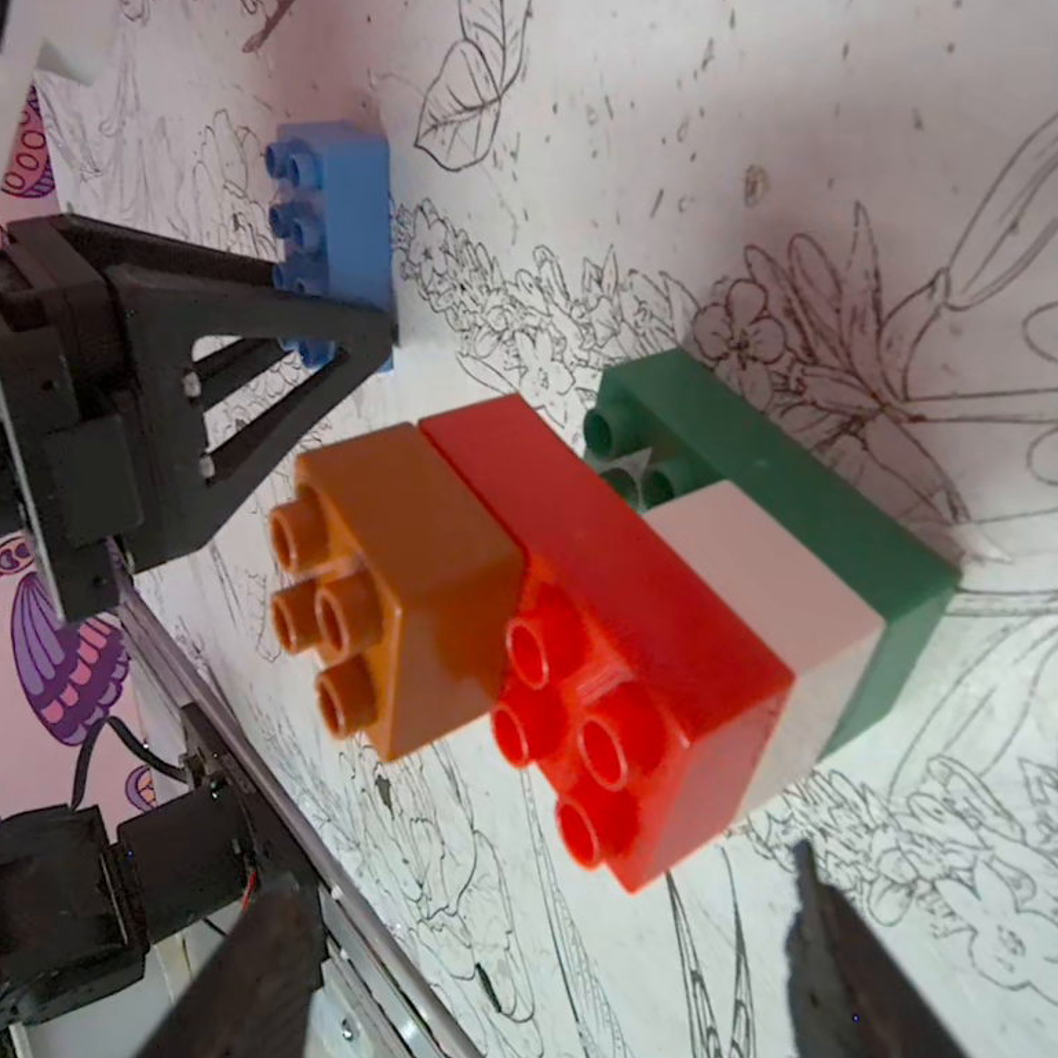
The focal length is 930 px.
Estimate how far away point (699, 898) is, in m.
0.210
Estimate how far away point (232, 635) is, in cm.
50.3
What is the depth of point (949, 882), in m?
0.152
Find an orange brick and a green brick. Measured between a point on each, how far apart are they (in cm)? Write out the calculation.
Orange brick: at (404, 594), depth ≈ 11.8 cm
Green brick: at (670, 416), depth ≈ 16.1 cm
Difference in the image plane ≈ 4.5 cm
Depth difference = 16.1 − 11.8 = 4.3 cm
Straight-line distance = √(difference in the image plane² + depth difference²) = √(4.5² + 4.3²) = 6.2 cm
